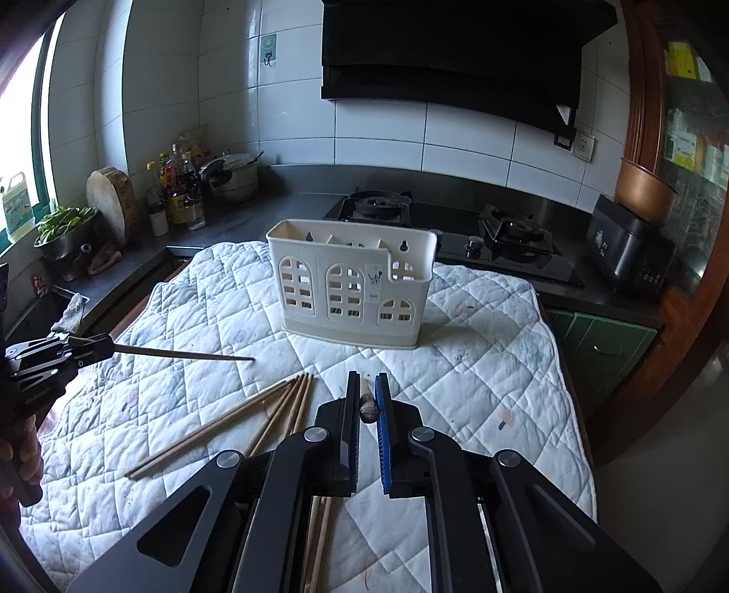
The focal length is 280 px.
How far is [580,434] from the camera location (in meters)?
0.26

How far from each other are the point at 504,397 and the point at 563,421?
9.2 cm

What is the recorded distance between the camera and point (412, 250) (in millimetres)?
346

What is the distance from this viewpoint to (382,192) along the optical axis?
88.3cm

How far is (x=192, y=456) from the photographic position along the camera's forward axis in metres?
0.23

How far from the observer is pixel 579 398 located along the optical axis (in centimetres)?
72.8

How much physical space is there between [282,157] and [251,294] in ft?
2.69

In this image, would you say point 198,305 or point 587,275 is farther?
point 587,275

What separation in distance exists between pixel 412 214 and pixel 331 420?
34.47 inches

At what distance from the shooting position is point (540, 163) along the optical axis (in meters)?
0.80

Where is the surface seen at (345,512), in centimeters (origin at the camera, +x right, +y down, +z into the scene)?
(-1.6, 18.4, 20.8)

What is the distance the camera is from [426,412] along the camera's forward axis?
298 millimetres

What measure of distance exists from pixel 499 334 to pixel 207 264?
59.0 centimetres

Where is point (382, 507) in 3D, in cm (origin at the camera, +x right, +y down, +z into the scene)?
(1.7, 18.2, 21.3)

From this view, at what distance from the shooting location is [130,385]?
0.29 m

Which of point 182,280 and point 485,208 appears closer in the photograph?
point 182,280

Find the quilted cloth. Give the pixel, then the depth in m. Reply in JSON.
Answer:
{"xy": [479, 364], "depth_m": 0.354}

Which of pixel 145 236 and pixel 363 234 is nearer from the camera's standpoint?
pixel 363 234
